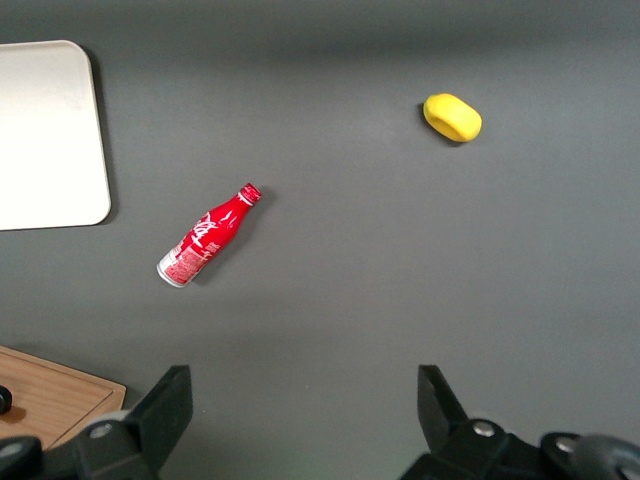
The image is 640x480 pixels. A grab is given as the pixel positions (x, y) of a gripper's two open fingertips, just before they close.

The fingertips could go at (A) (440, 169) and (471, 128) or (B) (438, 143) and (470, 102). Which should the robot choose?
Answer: B

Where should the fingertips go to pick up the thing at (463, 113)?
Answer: [[434, 140], [466, 98]]

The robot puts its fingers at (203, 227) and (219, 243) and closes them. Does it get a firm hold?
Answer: No

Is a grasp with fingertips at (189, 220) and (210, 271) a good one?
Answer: Yes

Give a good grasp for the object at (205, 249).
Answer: [[194, 218], [228, 252]]

